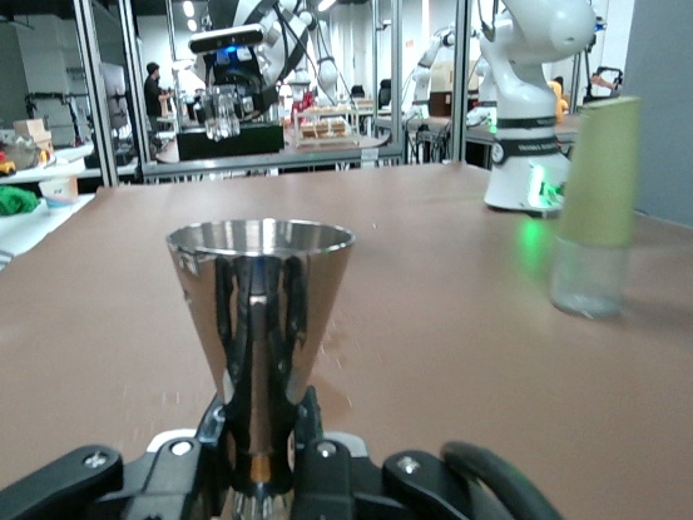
What's the real length of the bottle at x=597, y=218, longest dimension?
Answer:
roughly 23.7 cm
Looking at this photo, what's the depth of the jigger at x=260, y=278?
Answer:
roughly 10.1 cm
